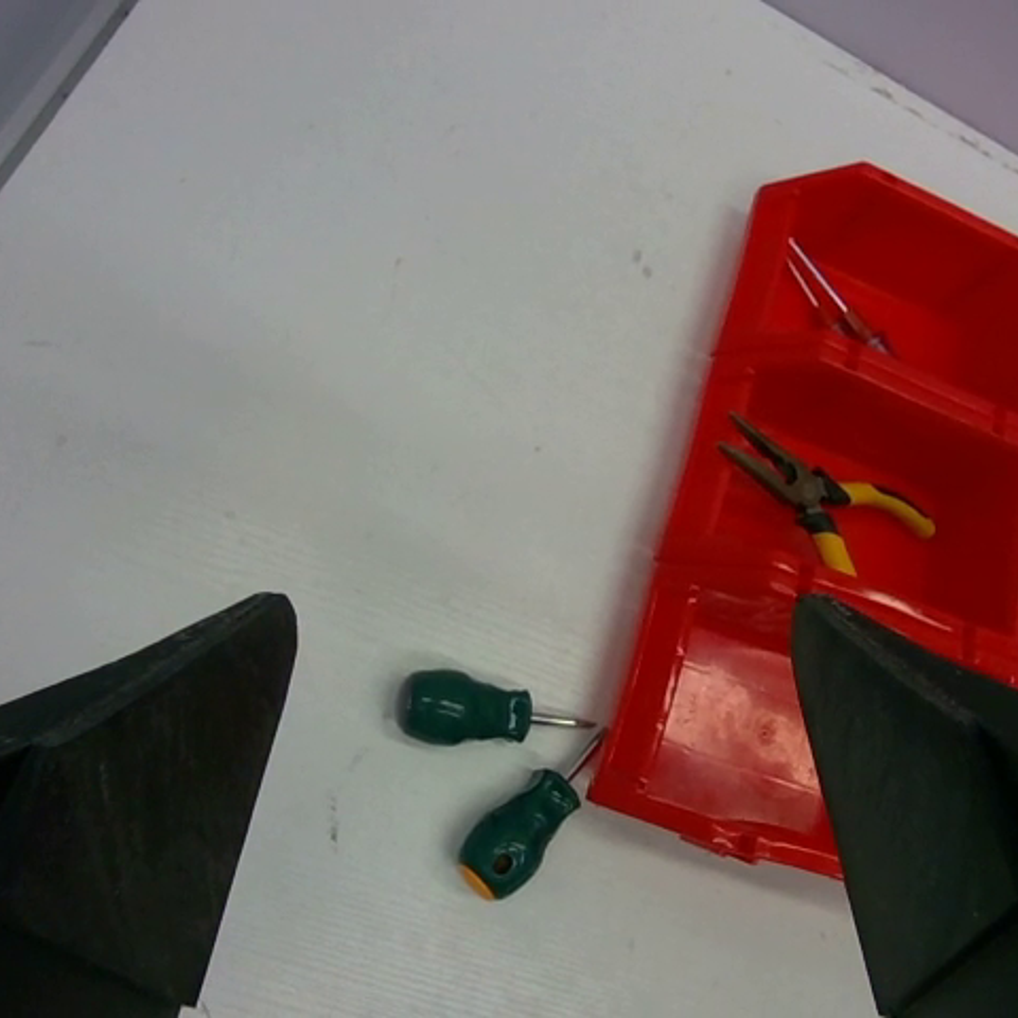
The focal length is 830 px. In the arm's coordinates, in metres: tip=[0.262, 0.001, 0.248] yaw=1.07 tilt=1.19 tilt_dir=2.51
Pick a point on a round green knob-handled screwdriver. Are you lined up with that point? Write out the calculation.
Round green knob-handled screwdriver: at (446, 709)
Where the gripper would land if lowered straight down: (402, 698)
Error right in the picture ~ 0.019 m
Error up in the picture ~ -0.005 m
Picture right, in the arm's axes = (cos(yaw), sin(yaw)) = (cos(1.07), sin(1.07)) = (0.480, 0.877)
Picture up, in the arm's axes = (-sin(yaw), cos(yaw)) = (-0.877, 0.480)
Move = error right * picture right + error up * picture up = 0.019 * (0.480, 0.877) + (-0.005) * (-0.877, 0.480) = (0.014, 0.014) m
New position = tip + move = (0.262, 0.001) + (0.014, 0.014) = (0.276, 0.015) m
Length of the move = sqrt(0.014**2 + 0.014**2) = 0.01980 m
Lined up (within 0.02 m)? 0.01980 < 0.02, so yes
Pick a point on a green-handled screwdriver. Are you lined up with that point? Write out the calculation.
Green-handled screwdriver: at (503, 853)
Where the gripper would land if lowered straight down: (402, 698)
Error right in the picture ~ 0.046 m
Error up in the picture ~ -0.065 m
Picture right, in the arm's axes = (cos(yaw), sin(yaw)) = (cos(1.07), sin(1.07)) = (0.480, 0.877)
Picture up, in the arm's axes = (-sin(yaw), cos(yaw)) = (-0.877, 0.480)
Move = error right * picture right + error up * picture up = 0.046 * (0.480, 0.877) + (-0.065) * (-0.877, 0.480) = (0.079, 0.009) m
New position = tip + move = (0.262, 0.001) + (0.079, 0.009) = (0.341, 0.010) m
Length of the move = sqrt(0.079**2 + 0.009**2) = 0.080 m
Lined up (within 0.02 m)? 0.080 >= 0.02, so no
